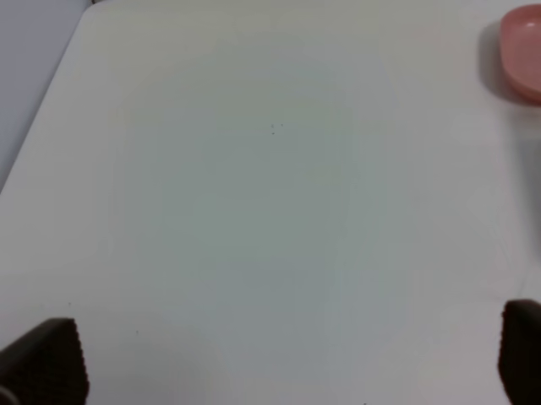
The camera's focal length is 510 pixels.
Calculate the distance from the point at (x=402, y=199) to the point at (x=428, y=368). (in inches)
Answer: 5.4 in or so.
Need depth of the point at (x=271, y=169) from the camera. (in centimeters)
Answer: 45.1 cm.
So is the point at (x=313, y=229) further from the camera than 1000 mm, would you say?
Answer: No.
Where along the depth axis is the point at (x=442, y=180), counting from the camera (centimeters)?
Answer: The depth is 43.0 cm.
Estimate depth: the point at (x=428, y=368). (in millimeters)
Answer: 343 mm or so.
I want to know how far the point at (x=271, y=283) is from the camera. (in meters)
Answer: Roughly 0.387 m from the viewpoint.
